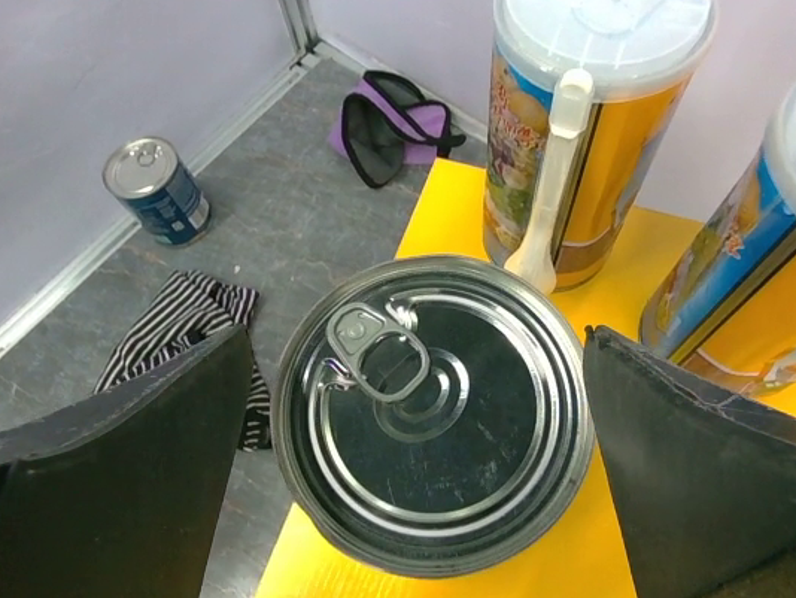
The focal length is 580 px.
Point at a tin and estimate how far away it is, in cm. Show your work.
Pixel: (433, 431)
Edge pixels: (407, 259), (454, 575)
Size in the image = sqrt((454 - 407)^2 + (575 - 259)^2) = 319 px
Actual size ≈ 8.4 cm
Depth = focal length * actual size / size in the image = 580 * 8.4 / 319 = 15.3 cm
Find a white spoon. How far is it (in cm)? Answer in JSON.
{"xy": [529, 261], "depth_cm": 24.1}
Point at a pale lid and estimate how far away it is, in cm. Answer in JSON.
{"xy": [605, 0], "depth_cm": 16.9}
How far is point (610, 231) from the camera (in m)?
0.245
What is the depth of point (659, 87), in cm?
16.5
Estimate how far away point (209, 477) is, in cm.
11.9
